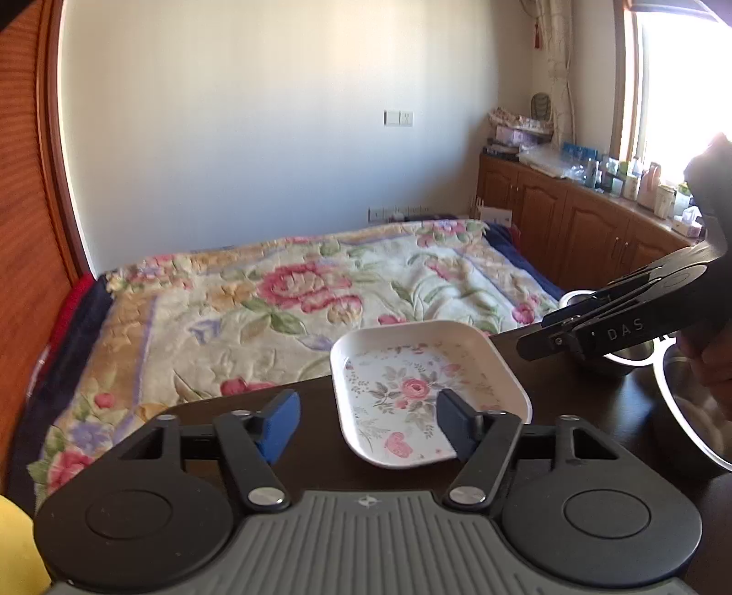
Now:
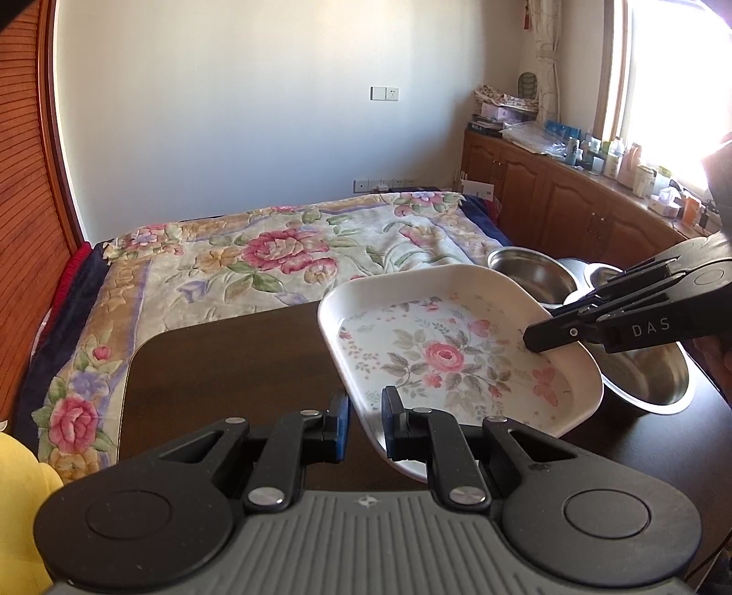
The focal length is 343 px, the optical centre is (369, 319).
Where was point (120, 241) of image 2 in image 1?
[124, 272]
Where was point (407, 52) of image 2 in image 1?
[420, 75]
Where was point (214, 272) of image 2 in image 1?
[227, 309]
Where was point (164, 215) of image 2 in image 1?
[170, 243]
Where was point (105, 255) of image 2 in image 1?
[109, 287]
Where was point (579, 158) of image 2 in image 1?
[598, 180]
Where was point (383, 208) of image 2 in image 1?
[405, 239]
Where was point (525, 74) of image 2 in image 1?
[538, 95]
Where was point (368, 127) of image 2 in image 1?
[382, 153]
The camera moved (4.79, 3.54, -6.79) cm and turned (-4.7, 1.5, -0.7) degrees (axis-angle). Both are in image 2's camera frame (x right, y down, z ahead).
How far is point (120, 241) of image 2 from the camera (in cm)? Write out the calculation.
Same point in image 1: (124, 272)
Lens distortion: too large to triangulate
Depth ≈ 91.2 cm
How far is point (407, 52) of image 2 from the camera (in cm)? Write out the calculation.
Same point in image 1: (420, 75)
Lens distortion: too large to triangulate
Depth ≈ 145.3 cm
